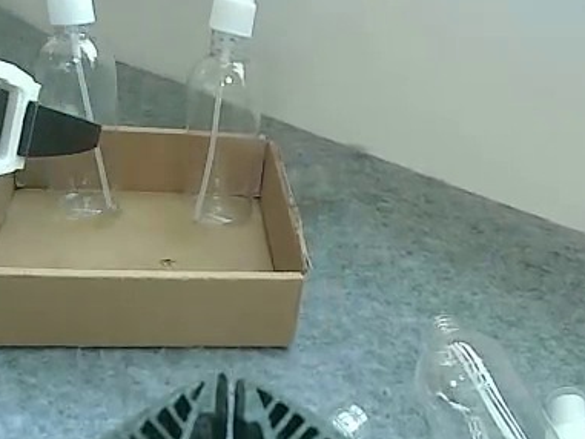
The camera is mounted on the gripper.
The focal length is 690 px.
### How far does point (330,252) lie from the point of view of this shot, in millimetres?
391 millimetres

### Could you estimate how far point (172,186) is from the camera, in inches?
16.5 inches

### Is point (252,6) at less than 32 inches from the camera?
Yes

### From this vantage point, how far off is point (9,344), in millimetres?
288 millimetres

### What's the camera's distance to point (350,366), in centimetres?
31.1 centimetres

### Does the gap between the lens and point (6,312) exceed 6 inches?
Yes

